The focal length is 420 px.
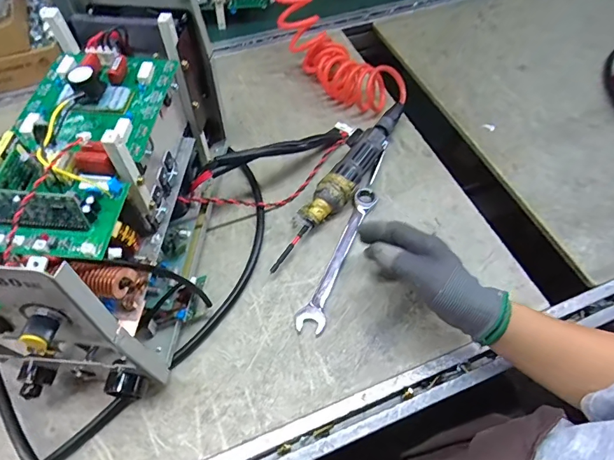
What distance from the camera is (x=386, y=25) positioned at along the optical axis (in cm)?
78.6

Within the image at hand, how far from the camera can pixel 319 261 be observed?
53.7cm

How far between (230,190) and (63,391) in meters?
0.304

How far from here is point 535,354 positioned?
16.08 inches

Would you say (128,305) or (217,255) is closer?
(128,305)

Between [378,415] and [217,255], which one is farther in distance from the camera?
[217,255]

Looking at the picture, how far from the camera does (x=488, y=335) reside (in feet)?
1.347

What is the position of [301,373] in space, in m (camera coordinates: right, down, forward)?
(-0.005, 0.154, 0.456)

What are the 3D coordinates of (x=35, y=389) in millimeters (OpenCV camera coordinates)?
(-261, 154, 408)

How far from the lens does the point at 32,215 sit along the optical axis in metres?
0.317

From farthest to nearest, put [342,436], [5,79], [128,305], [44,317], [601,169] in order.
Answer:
[5,79] > [601,169] > [342,436] > [128,305] > [44,317]

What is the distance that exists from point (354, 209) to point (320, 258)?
8.2cm

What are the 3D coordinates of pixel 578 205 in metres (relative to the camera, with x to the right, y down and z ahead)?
(0.378, -0.034, 0.591)

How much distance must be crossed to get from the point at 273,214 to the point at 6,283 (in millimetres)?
341

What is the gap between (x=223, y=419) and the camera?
0.430 m

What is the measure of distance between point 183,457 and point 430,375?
266 millimetres

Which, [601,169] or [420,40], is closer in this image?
[601,169]

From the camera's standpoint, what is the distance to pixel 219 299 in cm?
49.8

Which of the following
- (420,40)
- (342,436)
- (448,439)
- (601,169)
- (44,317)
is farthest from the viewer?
(420,40)

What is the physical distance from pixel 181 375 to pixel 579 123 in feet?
2.281

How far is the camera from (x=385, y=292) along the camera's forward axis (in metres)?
0.503

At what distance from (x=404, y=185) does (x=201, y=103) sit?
29.8 cm

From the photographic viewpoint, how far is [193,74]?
1.663 feet
